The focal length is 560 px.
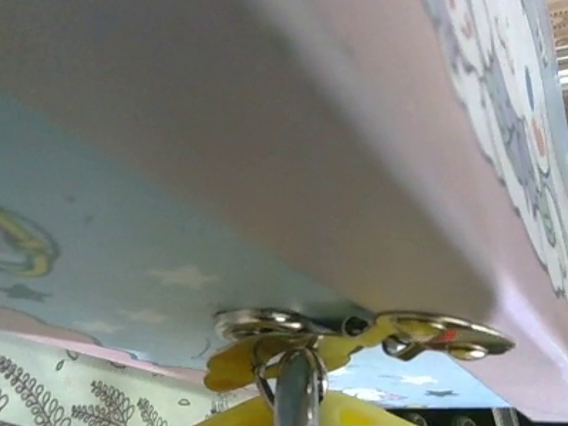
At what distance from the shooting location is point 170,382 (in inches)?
5.45

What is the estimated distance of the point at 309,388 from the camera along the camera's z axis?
0.219 feet

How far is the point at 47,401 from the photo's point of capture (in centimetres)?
10.4

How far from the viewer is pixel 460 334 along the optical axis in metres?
0.070

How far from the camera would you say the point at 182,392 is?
14.2 centimetres

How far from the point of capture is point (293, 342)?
0.237ft

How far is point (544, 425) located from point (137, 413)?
0.401 feet

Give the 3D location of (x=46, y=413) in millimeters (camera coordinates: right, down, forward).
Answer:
(-44, 37, 103)

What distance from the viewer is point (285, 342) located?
0.072 meters

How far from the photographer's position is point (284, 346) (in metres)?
0.073

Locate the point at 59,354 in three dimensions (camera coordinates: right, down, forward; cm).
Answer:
(-4.3, 2.7, 10.7)

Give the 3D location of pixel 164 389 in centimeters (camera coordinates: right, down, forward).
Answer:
(-2.9, 4.3, 13.6)

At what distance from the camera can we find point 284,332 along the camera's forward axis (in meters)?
0.070
